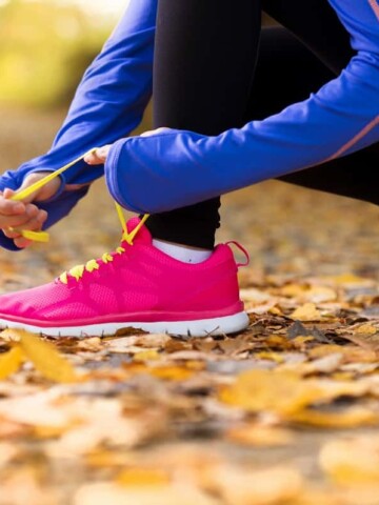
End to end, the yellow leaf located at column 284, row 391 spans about 11.3 cm.
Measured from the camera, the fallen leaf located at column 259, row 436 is 95.9 cm away.
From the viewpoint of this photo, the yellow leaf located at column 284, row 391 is 103.1 cm away.
